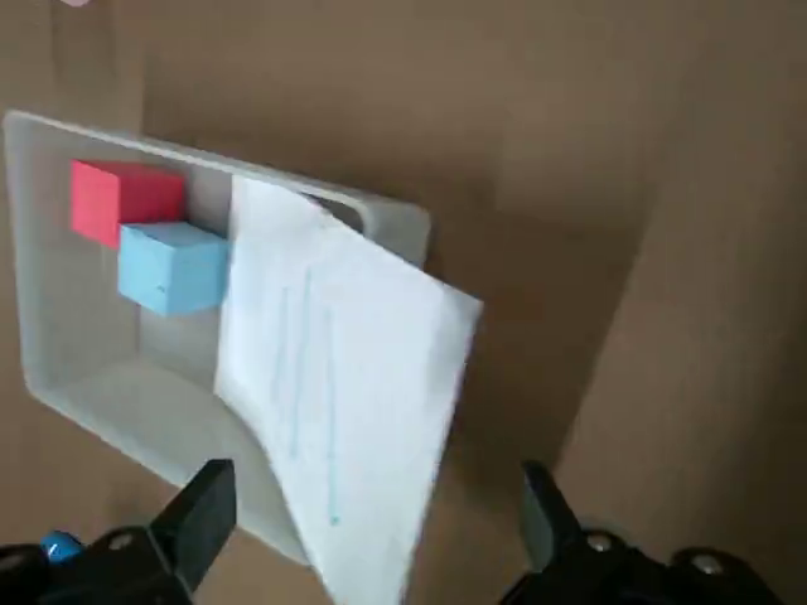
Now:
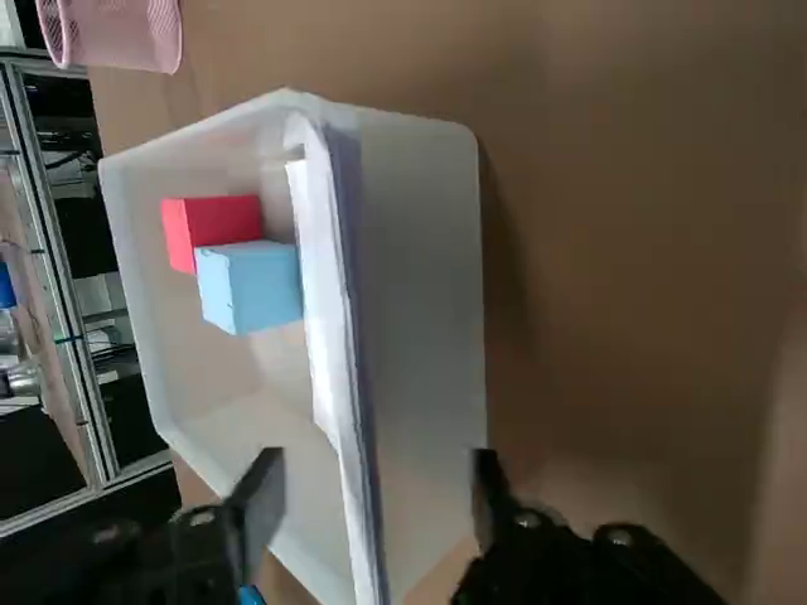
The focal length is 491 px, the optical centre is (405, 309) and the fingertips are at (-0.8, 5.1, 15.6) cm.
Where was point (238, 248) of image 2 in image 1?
[172, 235]
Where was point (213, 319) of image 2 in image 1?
[133, 296]
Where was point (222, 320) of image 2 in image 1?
[147, 300]
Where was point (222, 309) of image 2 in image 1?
[149, 290]
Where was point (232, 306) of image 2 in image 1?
[165, 291]
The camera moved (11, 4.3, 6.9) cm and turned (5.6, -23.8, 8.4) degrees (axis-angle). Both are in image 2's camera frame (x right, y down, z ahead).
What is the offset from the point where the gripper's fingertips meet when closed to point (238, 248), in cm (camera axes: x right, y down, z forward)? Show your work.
Same point in image 1: (172, 235)
Lens distortion: small
Without the rotation = (172, 235) rotated by (-5.6, 23.8, -8.4) degrees = (388, 306)
Disparity in x = 388 - 238 = 150 px
Pixels from centre = 388 - 405 = -17 px
Depth = (focal length * move right - pixels from centre * move ahead) / disparity = (491 * 11 - (-17) * 6.9) / 150 = (5401 - (-117.3)) / 150 = 5518.3 / 150 = 36.8 cm
Right of the camera = (x - centre x) * depth / focal length = (238 - 405) * 36.8 / 491 = -12.5 cm
Down from the camera = (y - centre y) * depth / focal length = (248 - 309) * 36.8 / 491 = -4.6 cm
From the fingertips = (right, down, depth) - fingertips = (-12.5, -4.6, 36.8) - (-0.8, 5.1, 15.6) = (-11.7, -9.7, 21.2) cm
Is that point where the fingertips would close? no
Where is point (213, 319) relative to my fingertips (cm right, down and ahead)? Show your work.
Same point in image 1: (133, 296)
Lens distortion: small
Without the rotation = (133, 296) rotated by (-5.6, 23.8, -8.4) degrees = (363, 365)
Disparity in x = 363 - 213 = 150 px
Pixels from centre = 363 - 405 = -42 px
Depth = (focal length * move right - pixels from centre * move ahead) / disparity = (491 * 11 - (-42) * 6.9) / 150 = (5401 - (-289.8)) / 150 = 5690.8 / 150 = 37.9 cm
Right of the camera = (x - centre x) * depth / focal length = (213 - 405) * 37.9 / 491 = -14.8 cm
Down from the camera = (y - centre y) * depth / focal length = (319 - 309) * 37.9 / 491 = 0.8 cm
From the fingertips = (right, down, depth) - fingertips = (-14.8, 0.8, 37.9) - (-0.8, 5.1, 15.6) = (-14.0, -4.3, 22.3) cm
Is that point where the fingertips would close? no
